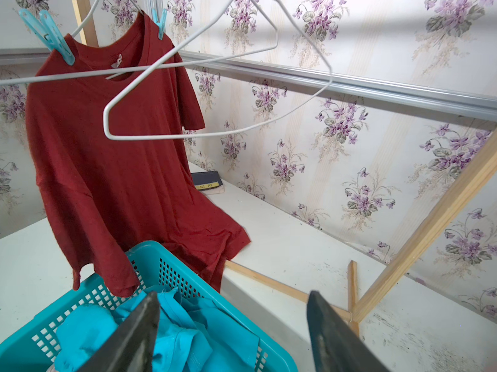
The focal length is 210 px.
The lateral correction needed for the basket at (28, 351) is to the left.
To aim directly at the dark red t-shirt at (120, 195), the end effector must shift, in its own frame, down.
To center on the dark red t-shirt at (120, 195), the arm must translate left.
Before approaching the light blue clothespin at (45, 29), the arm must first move 7.9 inches to the left and 4.8 inches up.
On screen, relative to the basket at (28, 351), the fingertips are higher.
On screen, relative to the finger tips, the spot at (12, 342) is lower.
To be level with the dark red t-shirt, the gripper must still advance 10.6 inches.
